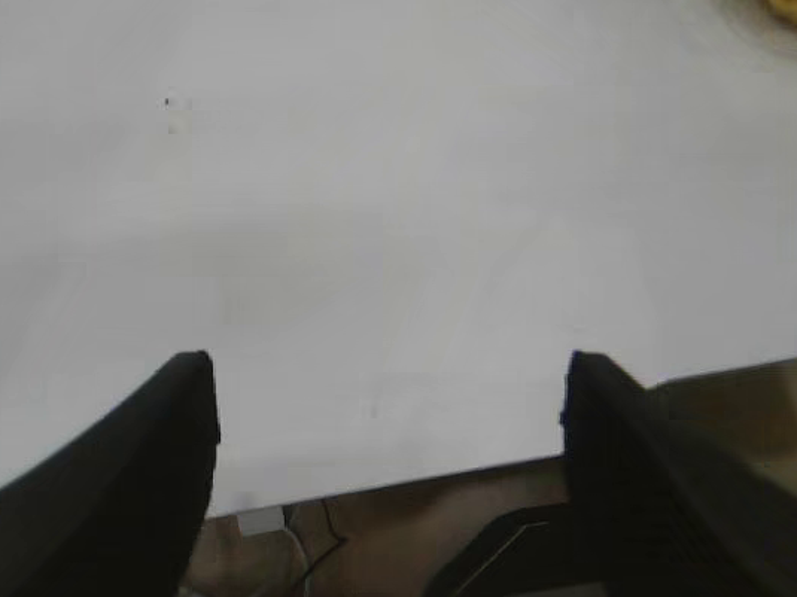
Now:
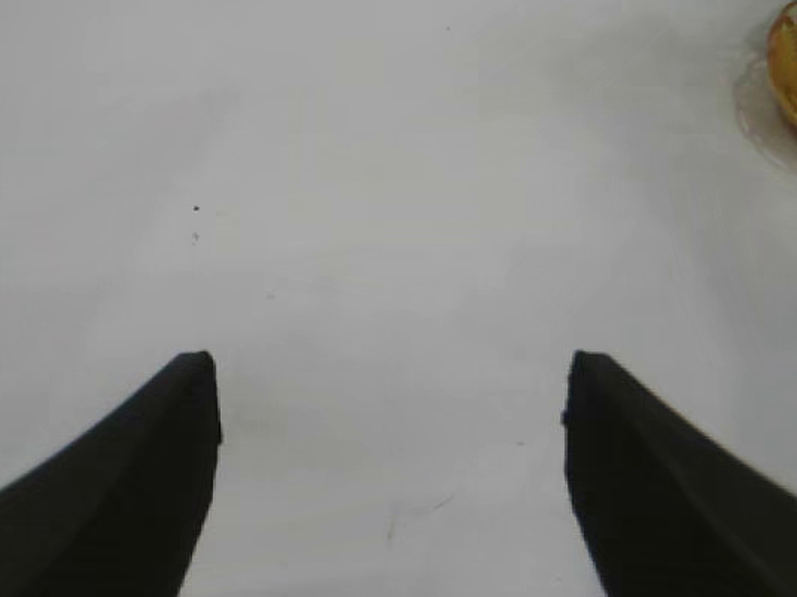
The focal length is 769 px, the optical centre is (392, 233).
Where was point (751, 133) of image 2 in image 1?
[722, 6]
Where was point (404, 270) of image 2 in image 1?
[376, 162]
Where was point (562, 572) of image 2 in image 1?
[526, 440]
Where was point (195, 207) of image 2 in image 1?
[165, 101]
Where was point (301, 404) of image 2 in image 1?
[283, 298]
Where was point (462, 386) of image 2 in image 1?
[435, 275]
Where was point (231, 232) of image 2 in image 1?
[201, 128]
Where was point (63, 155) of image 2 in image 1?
[18, 47]
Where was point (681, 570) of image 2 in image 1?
on the gripper
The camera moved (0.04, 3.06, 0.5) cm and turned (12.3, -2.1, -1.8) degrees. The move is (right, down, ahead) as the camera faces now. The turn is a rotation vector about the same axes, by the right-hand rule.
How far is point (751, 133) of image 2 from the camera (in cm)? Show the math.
Same point in image 1: (722, 6)
Lens distortion: small
With the camera's turn undone = (722, 6) rotated by (-12.3, 2.1, 1.8) degrees = (747, 186)
Shift in y = 186 - 133 = 53 px
Pixels from centre = 186 - 233 = -47 px
Depth = (focal length * move down - pixels from centre * move ahead) / shift = (769 * 3.06 - (-47) * 0.5) / 53 = (2353.14 - (-23.5)) / 53 = 2376.64 / 53 = 44.8 cm
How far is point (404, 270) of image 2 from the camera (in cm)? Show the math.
Same point in image 1: (376, 162)
Lens distortion: small
With the camera's turn undone = (376, 162) rotated by (-12.3, 2.1, 1.8) degrees = (404, 328)
Shift in y = 328 - 270 = 58 px
Pixels from centre = 328 - 233 = 95 px
Depth = (focal length * move down - pixels from centre * move ahead) / shift = (769 * 3.06 - 95 * 0.5) / 58 = (2353.14 - 47.5) / 58 = 2305.64 / 58 = 39.8 cm
